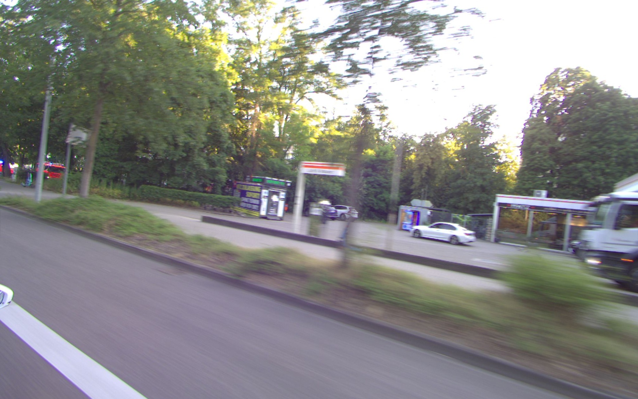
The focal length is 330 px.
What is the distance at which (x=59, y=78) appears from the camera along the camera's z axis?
10504 millimetres

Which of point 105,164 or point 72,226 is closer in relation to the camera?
point 72,226

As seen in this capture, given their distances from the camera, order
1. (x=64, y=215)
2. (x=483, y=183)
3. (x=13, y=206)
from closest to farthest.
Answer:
(x=64, y=215), (x=13, y=206), (x=483, y=183)

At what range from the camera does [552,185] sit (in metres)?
39.2

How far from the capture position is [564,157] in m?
37.5

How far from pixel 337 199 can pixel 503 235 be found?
1853cm

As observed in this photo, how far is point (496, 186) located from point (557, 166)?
39.8 feet

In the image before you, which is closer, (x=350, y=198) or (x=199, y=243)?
(x=350, y=198)

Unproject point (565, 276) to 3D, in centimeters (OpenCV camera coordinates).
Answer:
(351, 93, 470)

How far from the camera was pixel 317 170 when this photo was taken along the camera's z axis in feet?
41.6

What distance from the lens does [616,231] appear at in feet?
34.3

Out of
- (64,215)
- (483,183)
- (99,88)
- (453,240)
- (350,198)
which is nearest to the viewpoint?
(350,198)

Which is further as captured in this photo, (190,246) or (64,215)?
(64,215)

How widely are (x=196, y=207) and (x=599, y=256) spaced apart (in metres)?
26.9

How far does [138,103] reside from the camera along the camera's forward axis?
11293 millimetres

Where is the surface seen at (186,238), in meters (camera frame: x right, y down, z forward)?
(-3.63, 0.77, 8.90)

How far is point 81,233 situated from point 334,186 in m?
31.1

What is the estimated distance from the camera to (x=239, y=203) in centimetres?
2680

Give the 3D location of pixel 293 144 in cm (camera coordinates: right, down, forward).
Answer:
(-299, -673, 3588)

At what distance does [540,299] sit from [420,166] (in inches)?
1737

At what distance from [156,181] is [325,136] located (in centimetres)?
2551

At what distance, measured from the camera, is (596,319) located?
15.9ft

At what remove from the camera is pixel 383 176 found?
1842 inches
